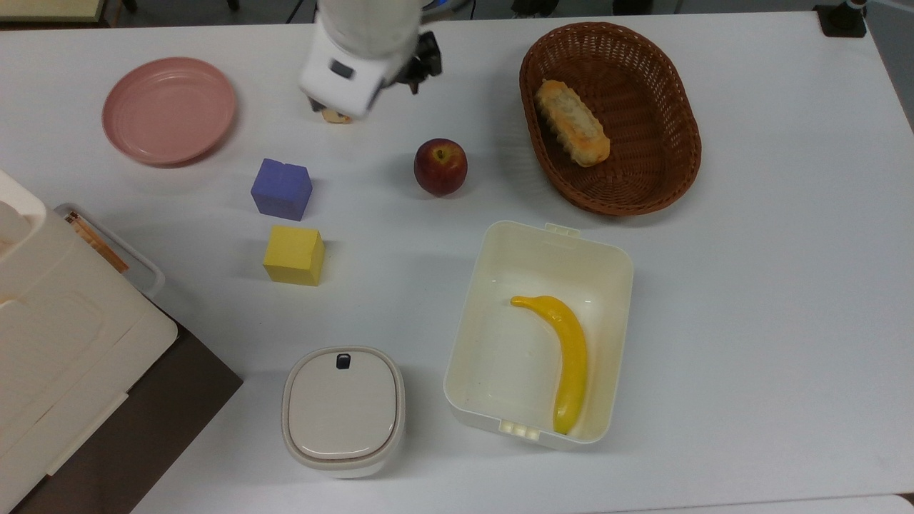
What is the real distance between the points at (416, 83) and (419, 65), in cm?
2.1
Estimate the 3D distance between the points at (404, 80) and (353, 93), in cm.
15.3
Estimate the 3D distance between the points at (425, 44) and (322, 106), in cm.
13.3
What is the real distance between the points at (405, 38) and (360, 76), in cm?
5.1
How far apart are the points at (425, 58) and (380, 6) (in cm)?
21.5
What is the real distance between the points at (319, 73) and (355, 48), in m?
0.042
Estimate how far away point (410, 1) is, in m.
0.488
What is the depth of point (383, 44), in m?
0.532
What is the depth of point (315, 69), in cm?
55.2
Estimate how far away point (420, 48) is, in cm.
66.7
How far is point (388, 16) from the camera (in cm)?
48.5
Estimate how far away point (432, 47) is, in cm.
66.7
